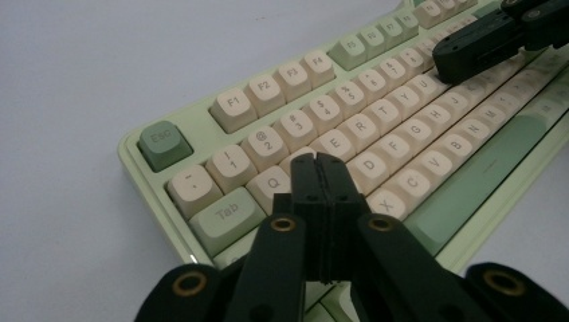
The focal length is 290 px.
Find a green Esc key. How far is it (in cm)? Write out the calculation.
Pixel: (164, 146)
Edges: (153, 125), (173, 163)
Size in pixels = √((173 - 153)² + (163 - 125)²) = 43 px
True size ≈ 1.9 cm
Depth = focal length · true size / size in pixels = 290 · 1.9 / 43 = 12.8 cm
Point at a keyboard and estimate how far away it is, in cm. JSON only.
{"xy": [444, 148], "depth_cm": 14.9}
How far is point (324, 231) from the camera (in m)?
0.078
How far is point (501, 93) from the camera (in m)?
0.177
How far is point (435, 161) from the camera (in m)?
0.143
